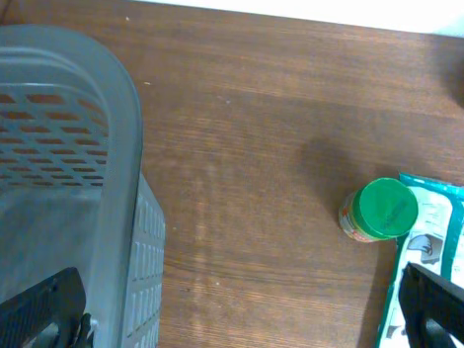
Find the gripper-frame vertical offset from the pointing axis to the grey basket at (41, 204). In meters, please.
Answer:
down 0.149 m
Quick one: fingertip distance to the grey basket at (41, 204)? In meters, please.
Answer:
0.414 m
